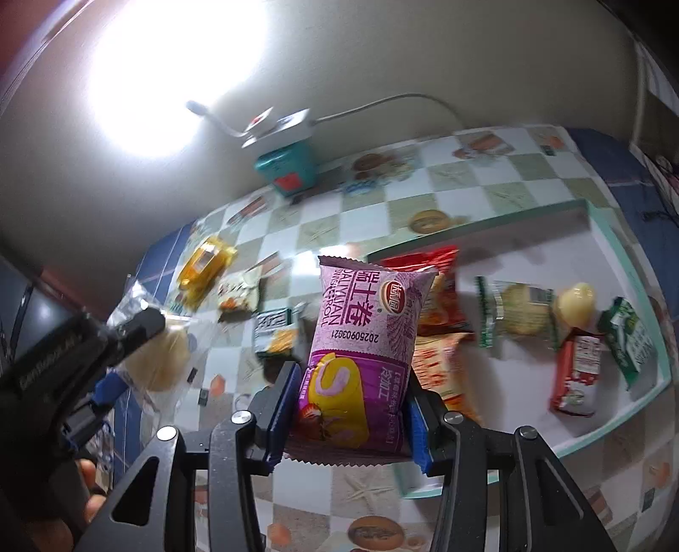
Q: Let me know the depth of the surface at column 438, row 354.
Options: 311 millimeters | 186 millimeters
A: 186 millimeters
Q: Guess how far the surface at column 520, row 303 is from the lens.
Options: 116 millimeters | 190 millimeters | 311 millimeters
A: 190 millimeters
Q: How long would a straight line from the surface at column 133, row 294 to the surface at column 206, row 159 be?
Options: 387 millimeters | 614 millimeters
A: 387 millimeters
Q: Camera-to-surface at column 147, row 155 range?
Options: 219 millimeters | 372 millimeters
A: 372 millimeters
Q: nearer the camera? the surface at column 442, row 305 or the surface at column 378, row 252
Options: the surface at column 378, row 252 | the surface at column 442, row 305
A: the surface at column 442, row 305
